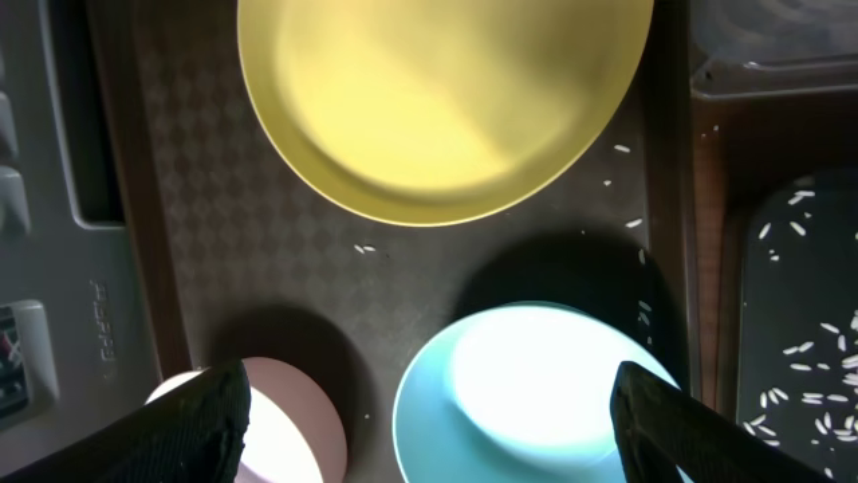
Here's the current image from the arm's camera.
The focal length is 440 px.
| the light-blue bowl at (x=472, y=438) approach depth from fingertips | 0.09 m. |
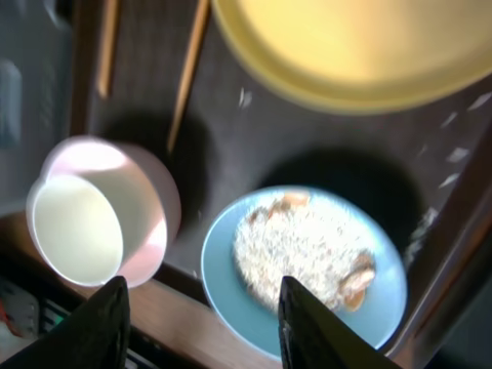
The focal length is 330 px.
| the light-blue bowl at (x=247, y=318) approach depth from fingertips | 0.11 m. |
